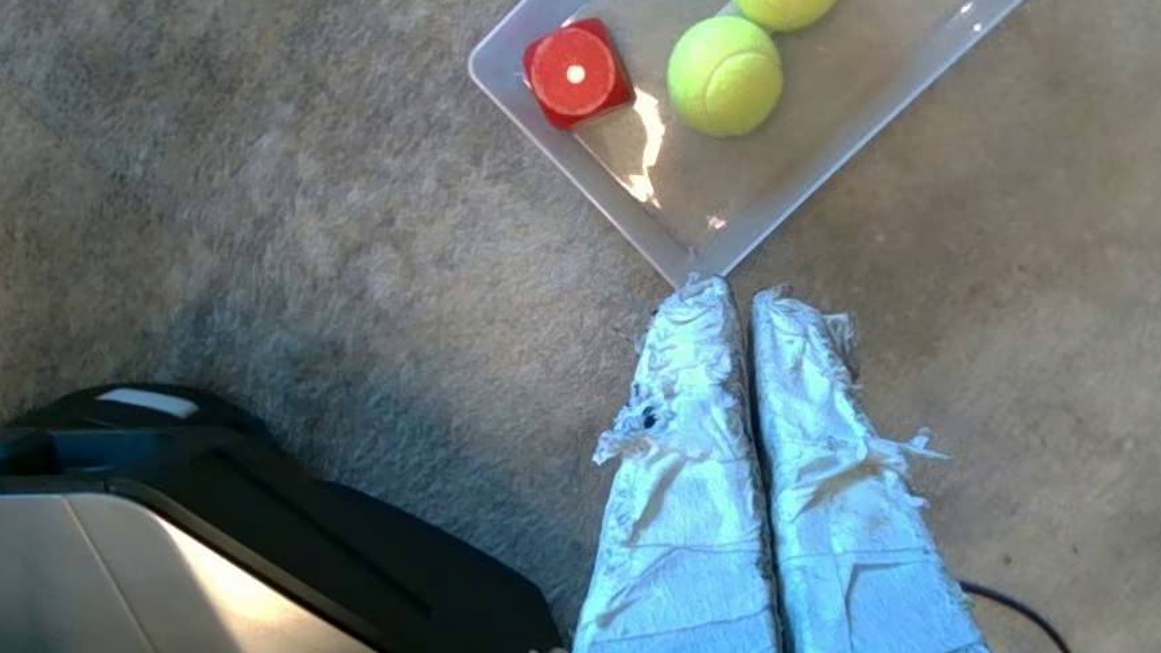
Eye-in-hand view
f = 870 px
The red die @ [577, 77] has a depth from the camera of 0.476 metres.
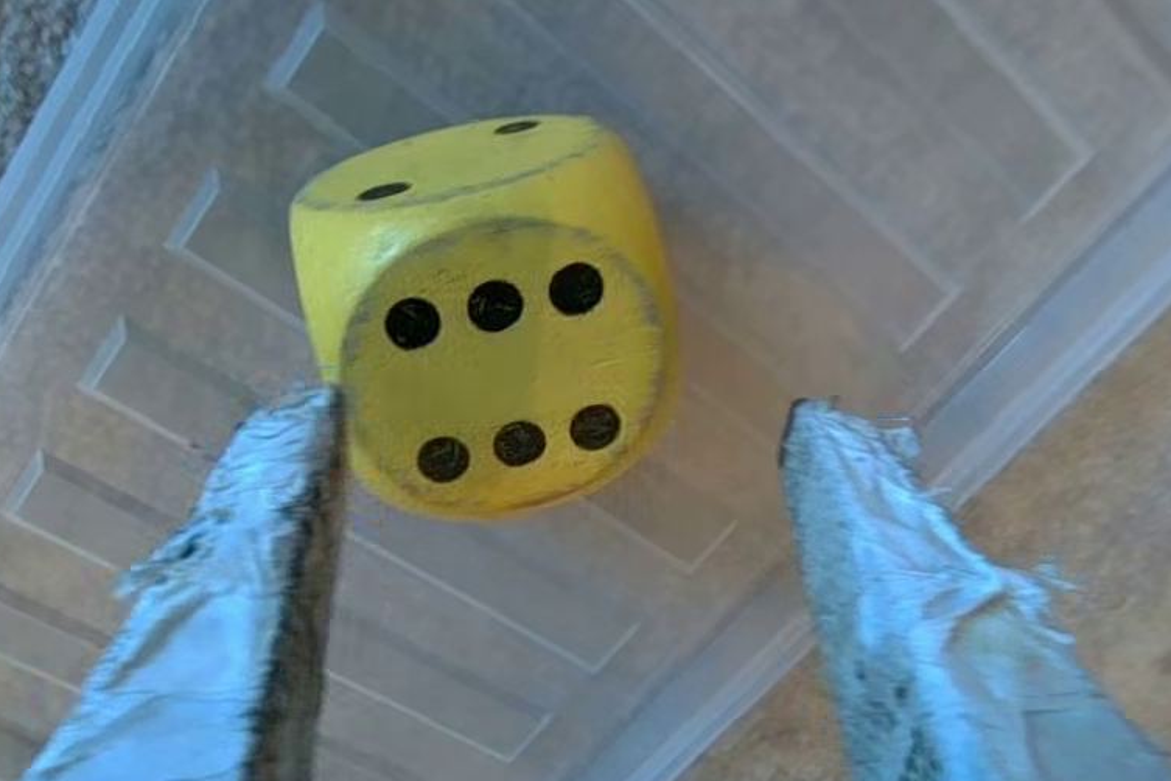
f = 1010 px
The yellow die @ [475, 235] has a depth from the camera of 0.131 metres.
